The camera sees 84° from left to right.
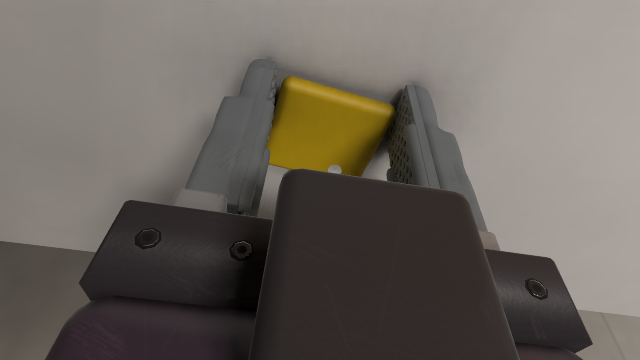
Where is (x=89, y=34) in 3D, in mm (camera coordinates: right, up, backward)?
(-90, 57, -140)

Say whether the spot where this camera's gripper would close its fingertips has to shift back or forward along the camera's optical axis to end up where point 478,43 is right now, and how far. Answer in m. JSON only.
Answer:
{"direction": "back", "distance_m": 0.019}

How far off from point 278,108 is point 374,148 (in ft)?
0.155

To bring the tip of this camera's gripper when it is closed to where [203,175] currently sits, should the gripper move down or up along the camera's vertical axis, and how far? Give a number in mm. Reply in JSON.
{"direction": "down", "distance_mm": 33}

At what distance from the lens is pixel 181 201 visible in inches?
3.36

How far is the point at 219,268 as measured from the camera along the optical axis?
66mm

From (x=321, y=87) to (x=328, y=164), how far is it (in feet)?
0.134

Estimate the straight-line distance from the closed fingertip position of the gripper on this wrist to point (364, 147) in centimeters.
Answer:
2.5

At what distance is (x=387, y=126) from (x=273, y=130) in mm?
50

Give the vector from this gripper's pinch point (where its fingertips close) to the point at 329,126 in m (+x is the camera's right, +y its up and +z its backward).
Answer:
(-0.003, -0.011, -0.001)

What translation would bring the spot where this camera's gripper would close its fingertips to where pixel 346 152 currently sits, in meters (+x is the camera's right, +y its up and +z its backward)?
(0.005, -0.021, -0.011)

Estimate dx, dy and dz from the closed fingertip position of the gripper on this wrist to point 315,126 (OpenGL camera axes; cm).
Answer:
(-0.9, -1.1, -0.1)

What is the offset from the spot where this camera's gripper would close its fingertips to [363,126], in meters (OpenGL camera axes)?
(0.012, -0.011, 0.000)

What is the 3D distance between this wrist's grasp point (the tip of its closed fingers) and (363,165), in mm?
35

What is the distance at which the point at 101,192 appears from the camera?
0.212 m

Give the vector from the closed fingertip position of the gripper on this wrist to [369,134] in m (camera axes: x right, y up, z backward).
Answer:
(0.015, -0.014, -0.003)

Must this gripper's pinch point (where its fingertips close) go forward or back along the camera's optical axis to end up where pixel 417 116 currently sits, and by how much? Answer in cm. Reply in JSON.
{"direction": "back", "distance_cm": 2.3}

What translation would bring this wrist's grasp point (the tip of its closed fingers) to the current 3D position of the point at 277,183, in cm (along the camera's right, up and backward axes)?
(-3.1, -3.6, -4.5)

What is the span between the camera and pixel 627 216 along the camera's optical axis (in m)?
0.206

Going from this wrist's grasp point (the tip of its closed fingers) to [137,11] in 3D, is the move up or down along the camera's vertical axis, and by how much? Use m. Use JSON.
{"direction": "up", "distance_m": 0.029}
